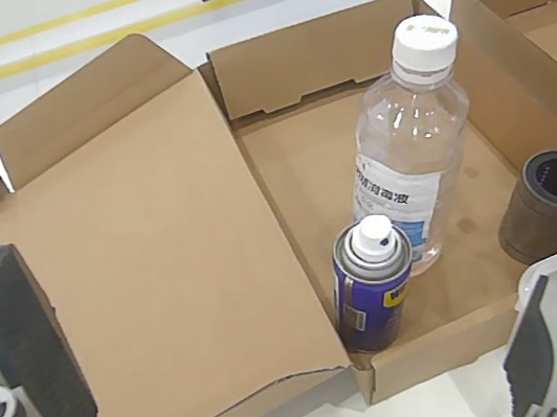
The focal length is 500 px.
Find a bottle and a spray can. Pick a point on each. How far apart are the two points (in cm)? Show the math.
Bottle: pixel (414, 114), depth ~ 26.3 cm
Spray can: pixel (372, 255), depth ~ 26.5 cm
Gap in the image plane ~ 7.8 cm
Depth gap = 26.5 - 26.3 = 0.2 cm
Distance = sqrt(gap in the image plane**2 + depth gap**2) = sqrt(7.8**2 + 0.2**2) = 7.8 cm
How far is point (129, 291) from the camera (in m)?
0.351
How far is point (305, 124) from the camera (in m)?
0.476
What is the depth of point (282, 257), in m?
0.318
